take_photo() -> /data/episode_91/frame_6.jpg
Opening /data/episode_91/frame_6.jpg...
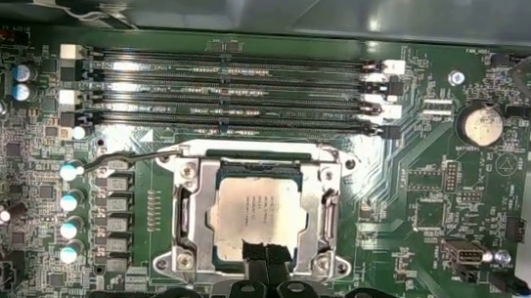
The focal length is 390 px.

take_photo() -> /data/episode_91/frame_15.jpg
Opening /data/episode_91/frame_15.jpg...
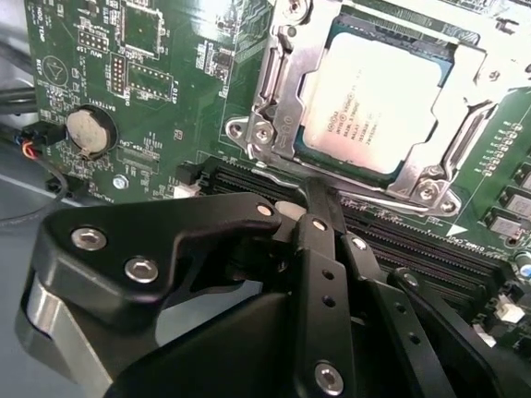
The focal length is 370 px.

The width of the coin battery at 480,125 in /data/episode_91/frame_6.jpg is 2.3 centimeters.
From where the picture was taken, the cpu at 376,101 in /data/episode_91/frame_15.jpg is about 13.1 centimeters away.
